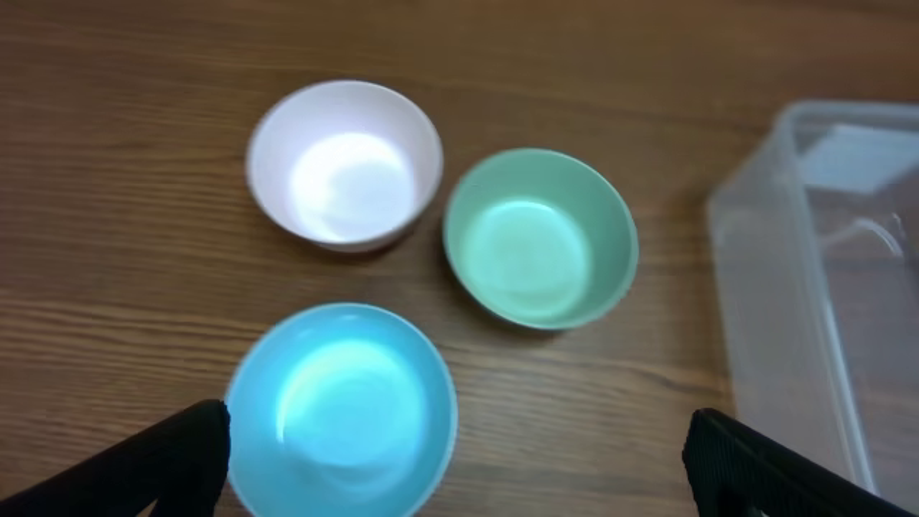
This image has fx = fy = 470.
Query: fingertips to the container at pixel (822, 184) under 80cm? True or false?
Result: true
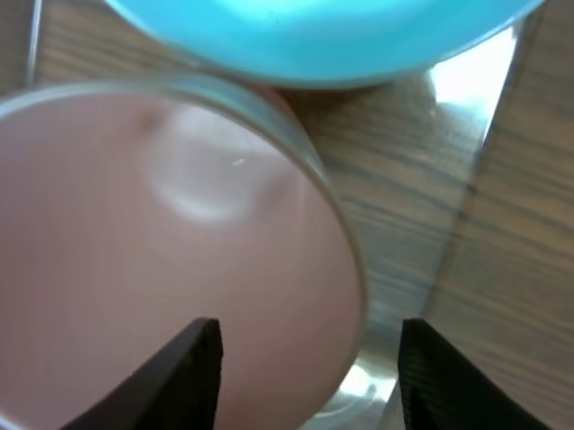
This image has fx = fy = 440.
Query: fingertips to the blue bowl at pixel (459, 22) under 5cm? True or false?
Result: false
